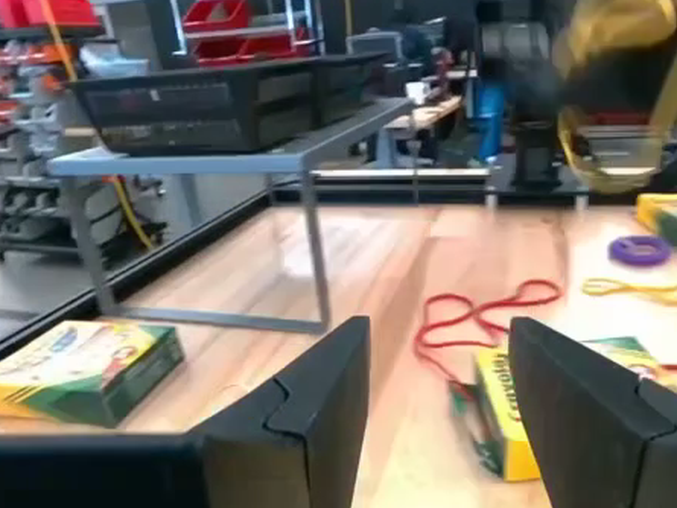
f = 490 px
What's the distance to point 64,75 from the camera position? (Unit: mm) 2415 mm
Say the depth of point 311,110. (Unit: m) 0.394 m
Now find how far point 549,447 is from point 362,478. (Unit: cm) 18.2 cm
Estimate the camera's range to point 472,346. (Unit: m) 0.336 m
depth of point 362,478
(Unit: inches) 9.6 in
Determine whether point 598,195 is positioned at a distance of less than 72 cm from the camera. yep
